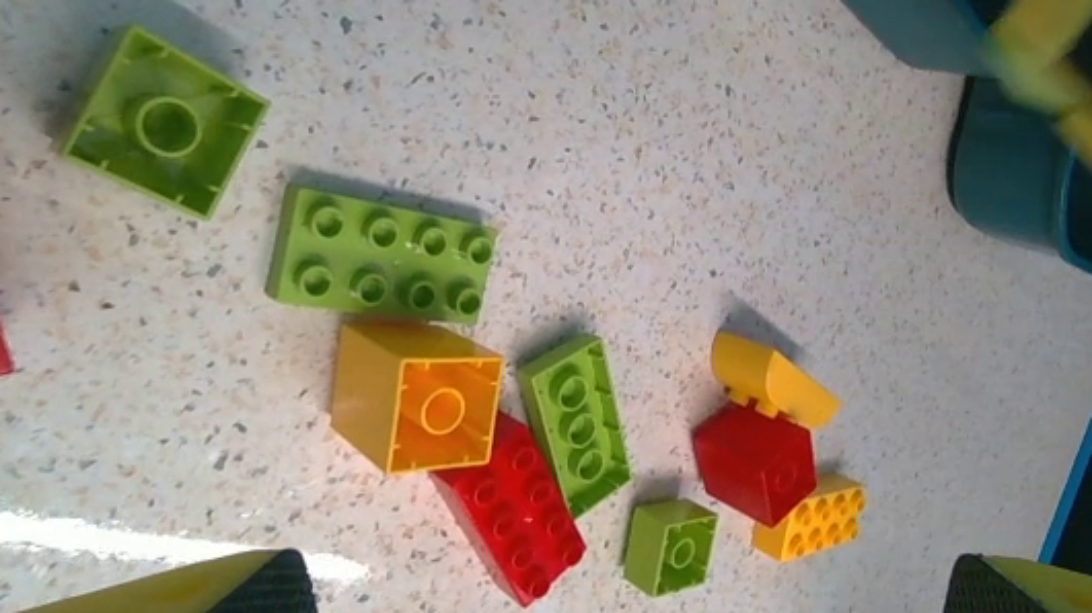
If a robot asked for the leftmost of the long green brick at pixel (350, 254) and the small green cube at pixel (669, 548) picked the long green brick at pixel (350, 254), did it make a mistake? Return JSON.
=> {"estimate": "no"}
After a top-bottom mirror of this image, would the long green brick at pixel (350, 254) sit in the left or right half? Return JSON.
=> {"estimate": "left"}
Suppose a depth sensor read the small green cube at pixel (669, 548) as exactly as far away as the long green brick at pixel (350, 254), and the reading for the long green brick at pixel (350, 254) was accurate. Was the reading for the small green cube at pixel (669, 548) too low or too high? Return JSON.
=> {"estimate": "too low"}
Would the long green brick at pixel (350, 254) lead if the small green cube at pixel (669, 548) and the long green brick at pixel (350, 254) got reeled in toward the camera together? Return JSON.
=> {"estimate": "yes"}
